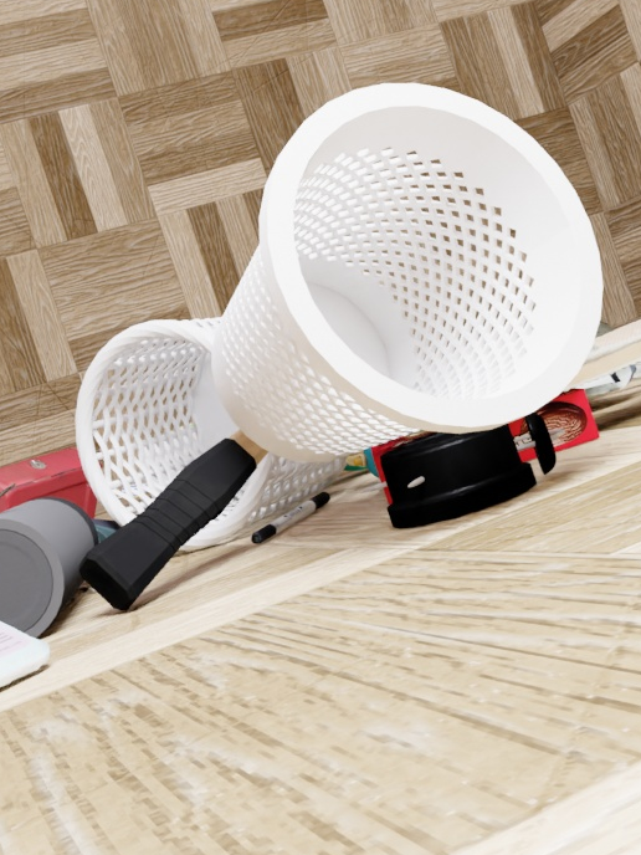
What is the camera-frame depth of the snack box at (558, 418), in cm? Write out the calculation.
Edge pixels: (377, 475), (593, 413)
Actual size across the line of sight ≈ 17.0 cm
Size in pixels = √((593 − 377)² + (475 − 413)²) = 225 px
Focal length ≈ 1140 px
Depth = focal length × actual size ÷ size in pixels = 1140 × 17.0 ÷ 225 = 86.1 cm
